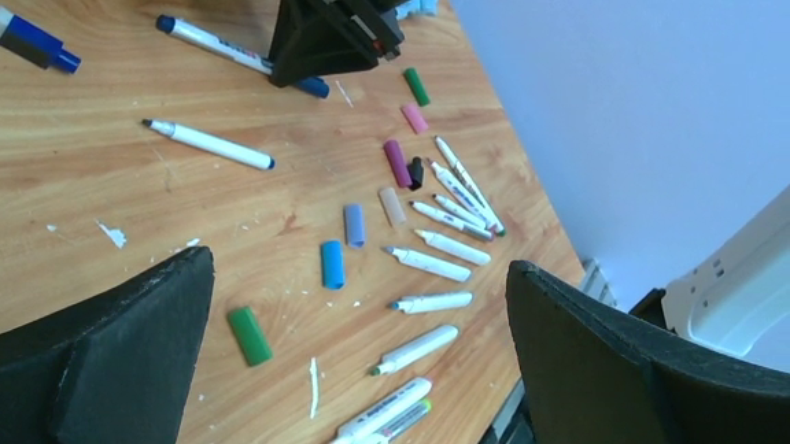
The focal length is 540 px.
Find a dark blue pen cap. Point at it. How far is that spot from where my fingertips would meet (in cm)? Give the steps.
Where the fingertips would meet: at (357, 266), depth ~ 14.9 cm
Dark blue pen cap: at (331, 250), depth ~ 35.2 cm
Ahead = object depth - fingertip depth = 35.2 - 14.9 = 20.3 cm
Right of the fingertips ~ -1.8 cm
Down from the fingertips ~ 1.5 cm
Total distance = sqrt(ahead**2 + right**2 + down**2) = sqrt(20.3**2 + (-1.8)**2 + 1.5**2) = 20.4 cm
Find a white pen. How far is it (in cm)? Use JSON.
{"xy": [181, 133], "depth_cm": 29.9}
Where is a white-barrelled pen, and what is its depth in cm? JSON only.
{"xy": [438, 241], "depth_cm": 46.1}
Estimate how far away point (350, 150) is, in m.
0.431
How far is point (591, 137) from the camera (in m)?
0.766
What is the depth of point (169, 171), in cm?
29.1
